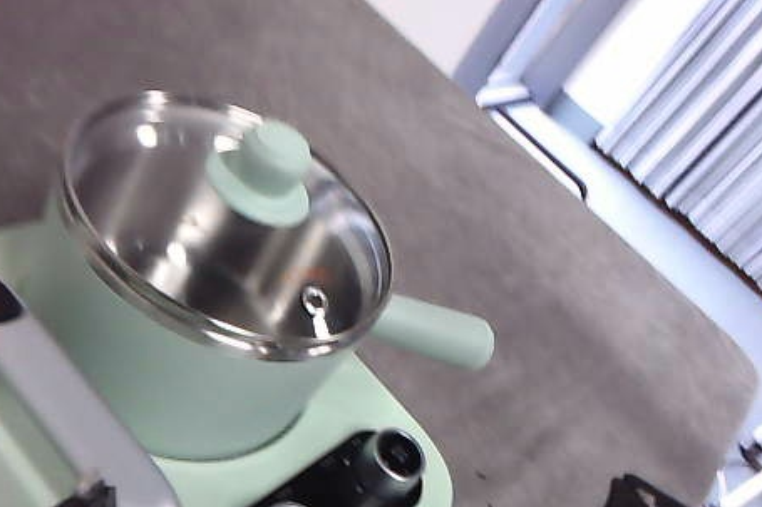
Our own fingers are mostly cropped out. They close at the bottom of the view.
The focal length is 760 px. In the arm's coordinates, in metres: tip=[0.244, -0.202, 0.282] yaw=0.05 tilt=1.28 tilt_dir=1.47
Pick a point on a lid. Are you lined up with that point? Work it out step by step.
Lid: pixel (205, 209)
Where the gripper would land if lowered straight down: below the image
Gap right in the image ≈ -0.033 m
Gap up in the image ≈ 0.210 m
Image right, in the arm's axes = (cos(yaw), sin(yaw)) = (cos(0.05), sin(0.05)) = (0.999, 0.050)
Image up, in the arm's axes = (-sin(yaw), cos(yaw)) = (-0.050, 0.999)
Move = gap right × image right + gap up × image up = -0.033 × (0.999, 0.050) + 0.210 × (-0.050, 0.999) = (-0.043, 0.208) m
New position = tip + move = (0.244, -0.202) + (-0.043, 0.208) = (0.201, 0.006) m
Distance to move = √((-0.043)² + 0.208²) = 0.212 m
Lined up (within 0.02 m)? 0.212 ≥ 0.02, so no
